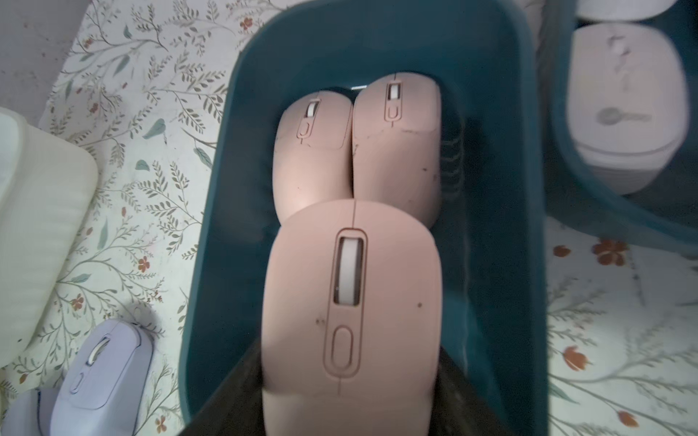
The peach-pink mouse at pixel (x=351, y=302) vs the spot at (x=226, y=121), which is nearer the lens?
Closer: the peach-pink mouse at pixel (x=351, y=302)
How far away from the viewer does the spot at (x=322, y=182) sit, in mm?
Its depth is about 160 millimeters.
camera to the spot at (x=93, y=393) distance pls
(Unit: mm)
It's 184 millimeters away.
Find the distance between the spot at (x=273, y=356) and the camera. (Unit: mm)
It's 78 millimeters away.
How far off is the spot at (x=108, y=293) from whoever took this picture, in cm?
About 24.1 centimeters.
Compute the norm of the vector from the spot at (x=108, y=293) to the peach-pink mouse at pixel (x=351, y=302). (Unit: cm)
Around 29.3 centimeters, point to point.
